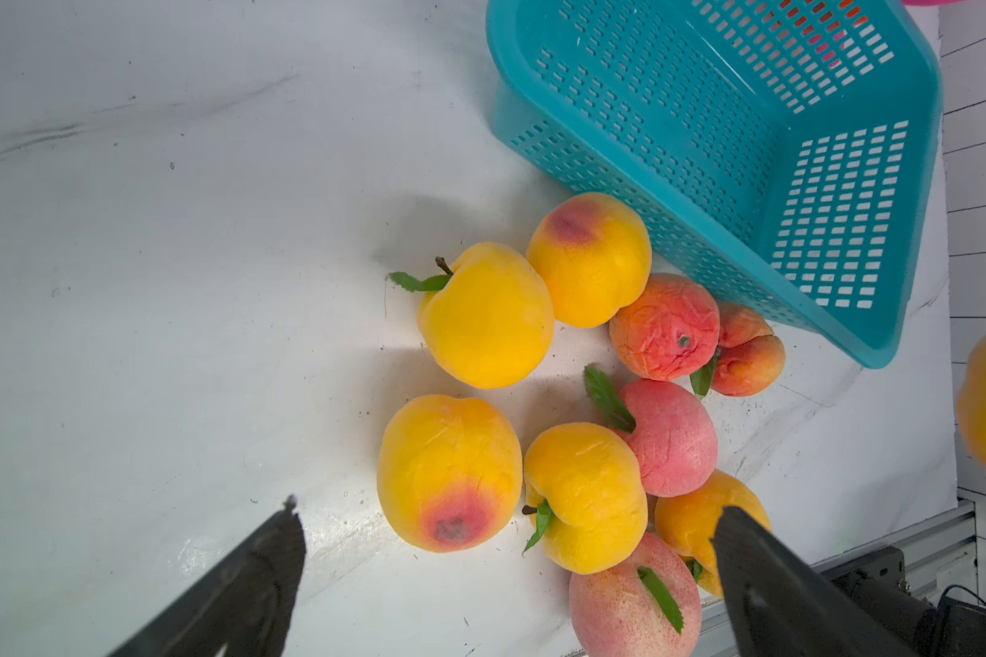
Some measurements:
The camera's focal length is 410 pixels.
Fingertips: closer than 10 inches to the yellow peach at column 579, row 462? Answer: yes
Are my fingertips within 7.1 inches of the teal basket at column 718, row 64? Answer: no
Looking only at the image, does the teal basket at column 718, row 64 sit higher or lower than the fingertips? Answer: In the image, the teal basket at column 718, row 64 appears higher than the fingertips.
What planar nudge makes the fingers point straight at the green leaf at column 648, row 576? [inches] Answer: Approximately 3.7 inches right and 6.6 inches down.
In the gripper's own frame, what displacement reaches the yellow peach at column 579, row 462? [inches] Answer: Move 1.9 inches right, 3.8 inches down and 4.1 inches forward.
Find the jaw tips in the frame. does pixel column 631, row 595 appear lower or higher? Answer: In the frame, pixel column 631, row 595 appears lower than the jaw tips.
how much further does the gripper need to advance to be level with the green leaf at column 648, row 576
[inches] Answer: Close to 3.4 inches.
